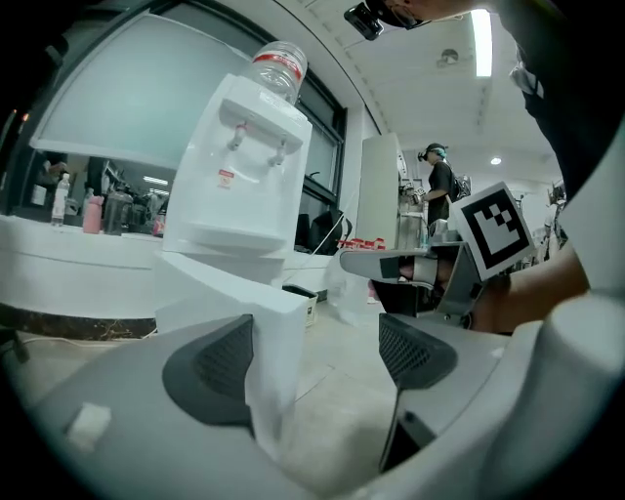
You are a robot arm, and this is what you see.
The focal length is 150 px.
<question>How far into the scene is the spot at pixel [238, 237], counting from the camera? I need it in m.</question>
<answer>The camera is 0.272 metres from the spot at pixel [238, 237].</answer>
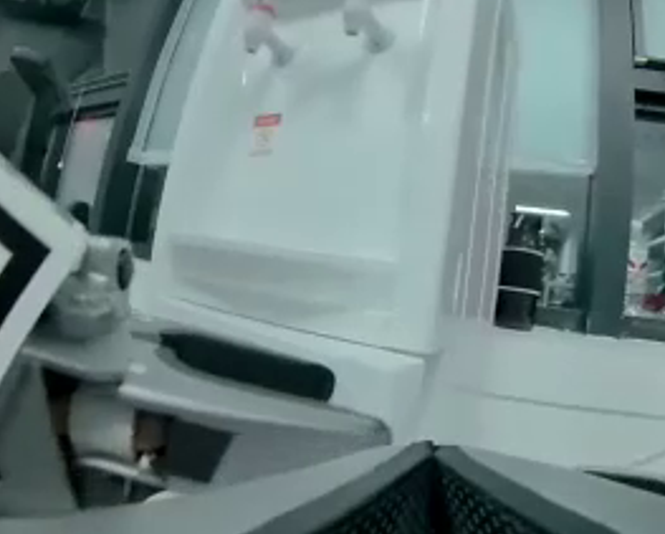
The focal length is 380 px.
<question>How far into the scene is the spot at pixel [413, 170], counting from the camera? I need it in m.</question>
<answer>The camera is 0.244 metres from the spot at pixel [413, 170].</answer>
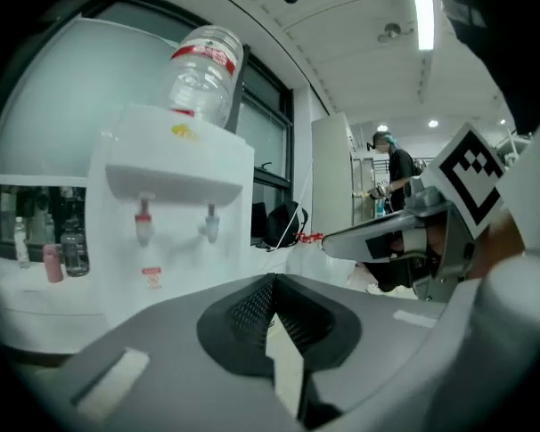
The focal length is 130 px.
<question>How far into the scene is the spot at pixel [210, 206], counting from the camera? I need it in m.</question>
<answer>The camera is 0.211 metres from the spot at pixel [210, 206].</answer>
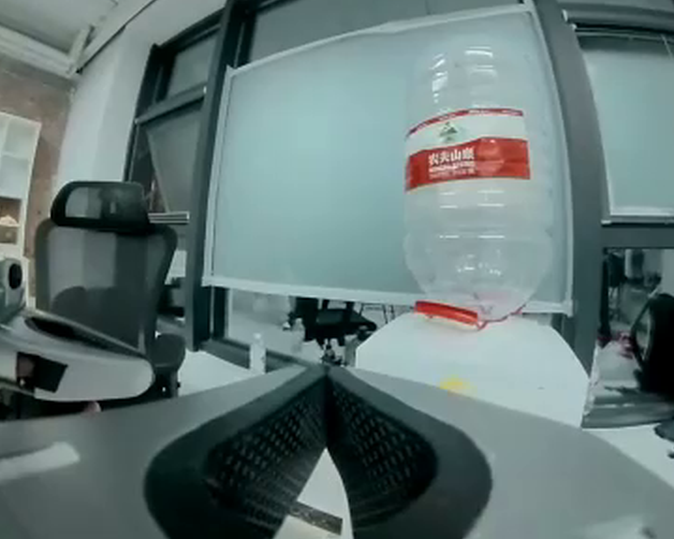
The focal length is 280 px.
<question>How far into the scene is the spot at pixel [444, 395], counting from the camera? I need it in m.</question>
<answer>The camera is 0.085 metres from the spot at pixel [444, 395].</answer>
